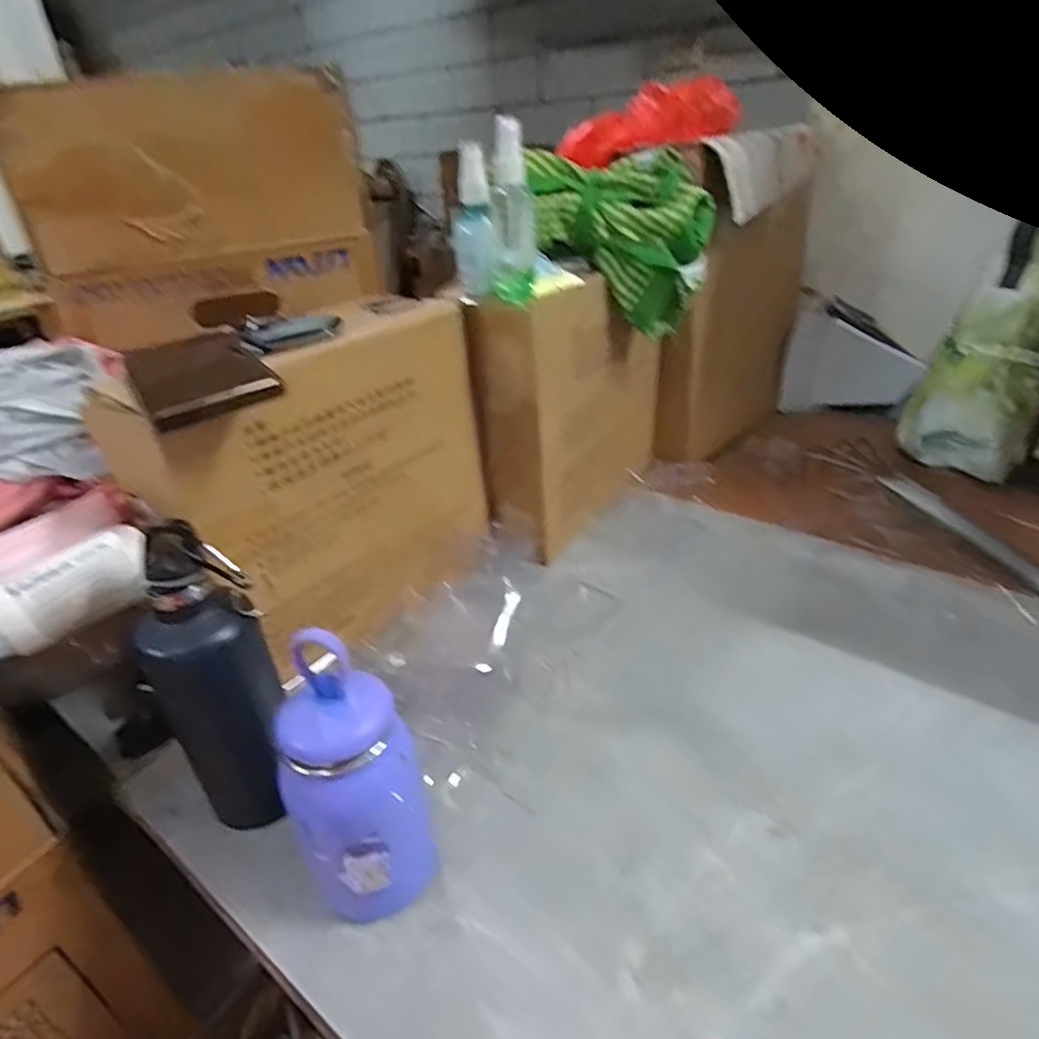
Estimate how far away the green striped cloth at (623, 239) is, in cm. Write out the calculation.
Edges: (535, 222), (715, 222)
Physical size ≈ 18.4 cm
Apparent size = 715 − 535 = 180 px
Focal length ≈ 650 px
Depth = focal length × physical size ÷ apparent size = 650 × 18.4 ÷ 180 = 66.4 cm
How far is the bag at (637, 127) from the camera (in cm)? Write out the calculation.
Edges: (556, 147), (739, 100)
Physical size ≈ 21.4 cm
Apparent size = √((739 − 556)² + (147 − 100)²) = 189 px
Depth = focal length × physical size ÷ apparent size = 650 × 21.4 ÷ 189 = 73.6 cm
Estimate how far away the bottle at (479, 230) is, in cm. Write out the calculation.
Edges: (460, 143), (484, 298)
Physical size ≈ 13.9 cm
Apparent size = √((484 − 460)² + (298 − 143)²) = 157 px
Depth = focal length × physical size ÷ apparent size = 650 × 13.9 ÷ 157 = 57.5 cm
